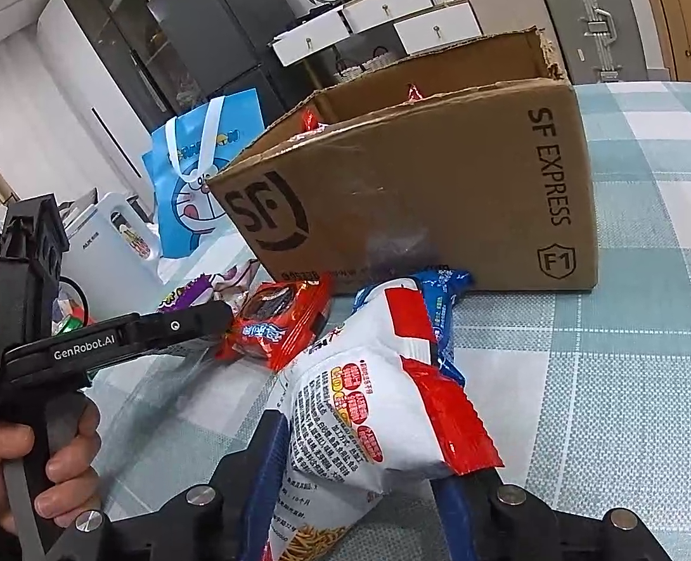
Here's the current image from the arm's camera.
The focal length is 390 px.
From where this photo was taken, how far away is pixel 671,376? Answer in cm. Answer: 10.9 cm
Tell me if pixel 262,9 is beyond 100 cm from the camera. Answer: yes
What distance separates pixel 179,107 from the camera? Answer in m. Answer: 2.680 m
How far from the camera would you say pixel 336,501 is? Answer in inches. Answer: 3.9 in
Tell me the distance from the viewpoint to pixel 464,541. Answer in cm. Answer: 6.3 cm
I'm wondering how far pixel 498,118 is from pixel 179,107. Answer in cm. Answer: 319.3 cm
